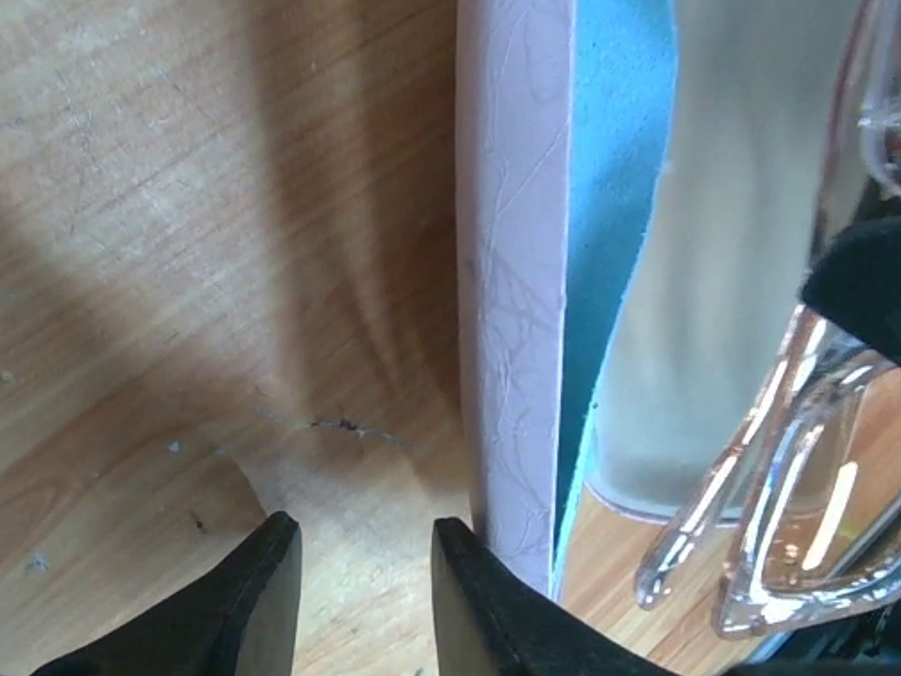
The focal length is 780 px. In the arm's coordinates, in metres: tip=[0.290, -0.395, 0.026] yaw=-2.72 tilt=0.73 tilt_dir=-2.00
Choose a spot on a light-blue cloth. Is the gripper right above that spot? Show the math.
Light-blue cloth: pixel (640, 99)
Spot straight below the gripper: (328, 496)
Gap right in the image ≈ 0.059 m
Gap up in the image ≈ 0.077 m
Image right, in the arm's axes = (cos(yaw), sin(yaw)) = (cos(-2.72), sin(-2.72)) = (-0.912, -0.409)
Image up, in the arm's axes = (-sin(yaw), cos(yaw)) = (0.409, -0.912)
Move = gap right × image right + gap up × image up = 0.059 × (-0.912, -0.409) + 0.077 × (0.409, -0.912) = (-0.022, -0.094) m
Goal = tip + move = (0.290, -0.395) + (-0.022, -0.094) = (0.268, -0.489) m
Distance to move = √((-0.022)² + (-0.094)²) = 0.097 m
Lined up (within 0.02 m)? 0.097 ≥ 0.02, so no
